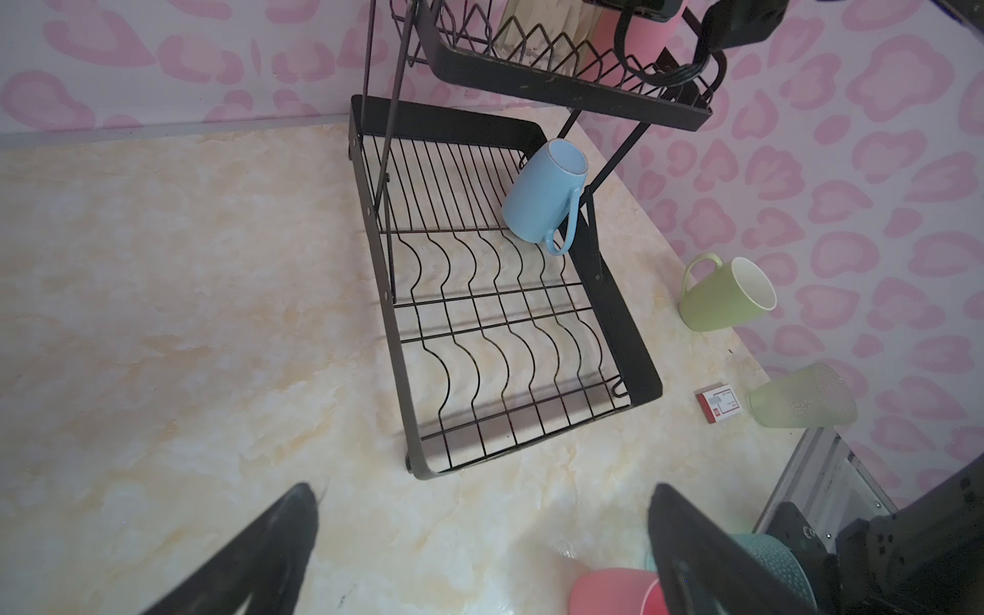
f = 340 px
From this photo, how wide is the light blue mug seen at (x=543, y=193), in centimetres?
around 8.4 cm
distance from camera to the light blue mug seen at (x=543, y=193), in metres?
around 0.417 m
